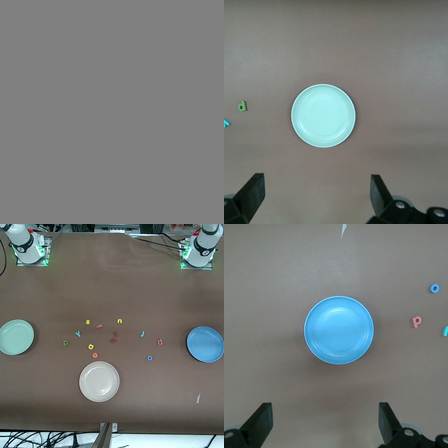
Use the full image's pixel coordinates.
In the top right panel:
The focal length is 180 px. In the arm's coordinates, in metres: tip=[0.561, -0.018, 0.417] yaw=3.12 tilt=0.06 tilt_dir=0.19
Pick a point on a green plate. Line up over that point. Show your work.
Green plate: at (324, 115)
Spot straight below the gripper: (333, 115)
Gap right in the image ~ -0.030 m
Gap up in the image ~ -0.004 m
Image right, in the arm's axes = (cos(yaw), sin(yaw)) = (cos(3.12), sin(3.12)) = (-1.000, 0.022)
Image up, in the arm's axes = (-sin(yaw), cos(yaw)) = (-0.022, -1.000)
Move = gap right * image right + gap up * image up = -0.030 * (-1.000, 0.022) + (-0.004) * (-0.022, -1.000) = (0.030, 0.003) m
Goal = tip + move = (0.561, -0.018) + (0.030, 0.003) = (0.591, -0.015) m
Length of the move = sqrt(0.030**2 + 0.003**2) = 0.030 m
Lined up before the move (within 0.02 m)? 0.030 >= 0.02, so no
